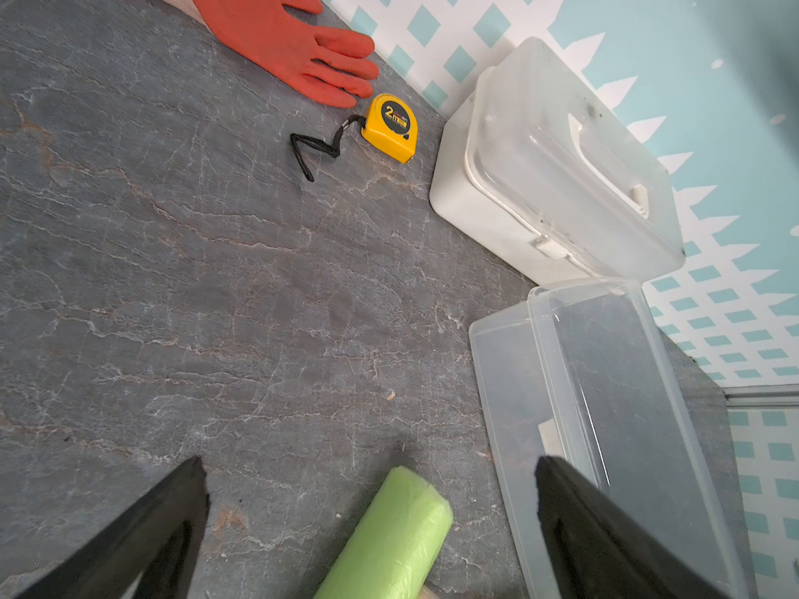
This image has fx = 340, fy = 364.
To tow the yellow tape measure over to the orange glove, which way should the robot drag it, left or right?
=> left
To push the orange glove out of the shot without it ever being centred, should the camera turn right or left?
=> right
If the robot collected items in top-down order as shown in the photo, which of the yellow tape measure or the orange glove would be collected earlier?
=> the orange glove
Suppose the gripper picks items starting from the bottom of the frame and working up. Which of the yellow tape measure or the orange glove does it pick first?
=> the yellow tape measure
